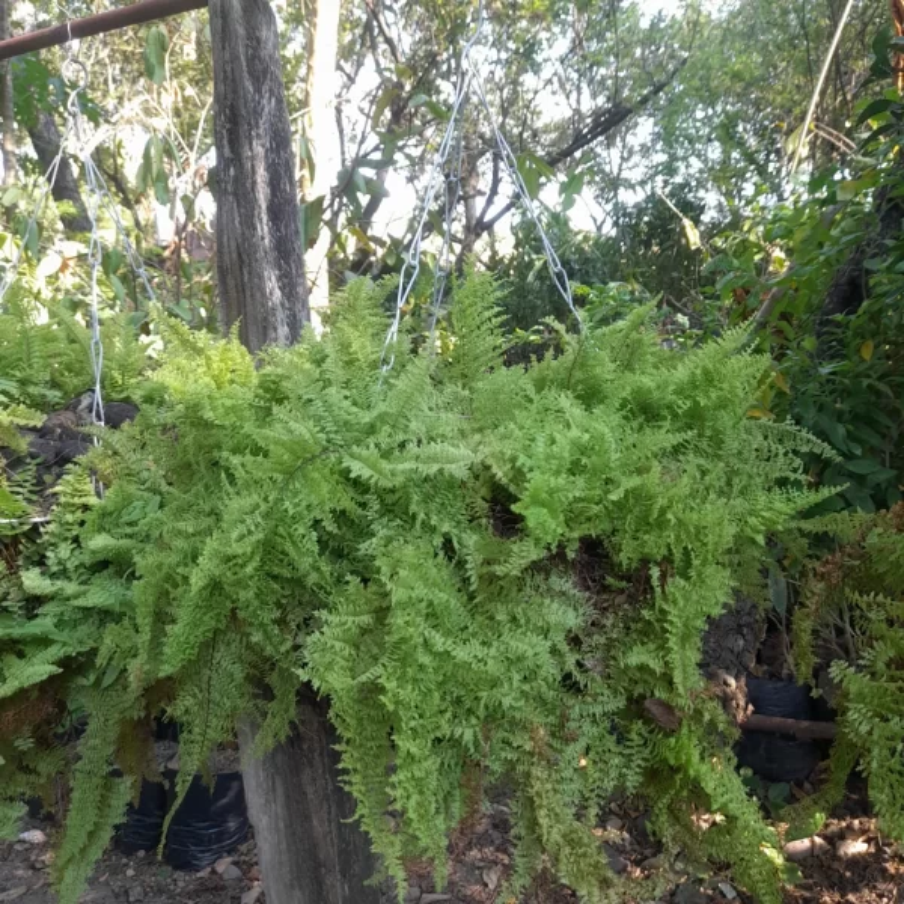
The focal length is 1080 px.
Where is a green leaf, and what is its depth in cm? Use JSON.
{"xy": [155, 54], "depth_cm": 227.1}
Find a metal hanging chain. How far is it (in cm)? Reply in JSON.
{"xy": [526, 196], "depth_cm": 146.0}
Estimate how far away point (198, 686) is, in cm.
117.1
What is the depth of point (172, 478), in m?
1.24
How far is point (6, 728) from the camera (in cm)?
121.6
